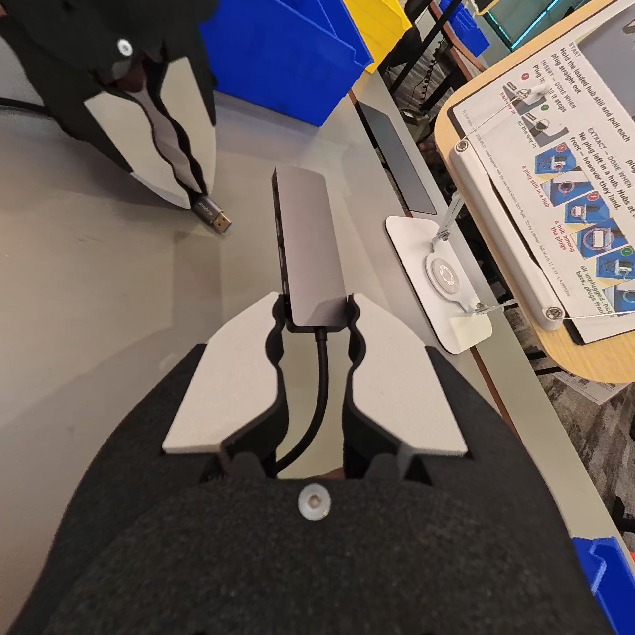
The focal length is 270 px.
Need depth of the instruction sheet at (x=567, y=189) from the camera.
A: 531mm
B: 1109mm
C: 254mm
C
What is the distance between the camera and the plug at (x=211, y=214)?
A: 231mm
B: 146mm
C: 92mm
A
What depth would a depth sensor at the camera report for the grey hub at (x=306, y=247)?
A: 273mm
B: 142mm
B
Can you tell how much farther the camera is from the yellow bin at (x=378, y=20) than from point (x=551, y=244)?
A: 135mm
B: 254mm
B
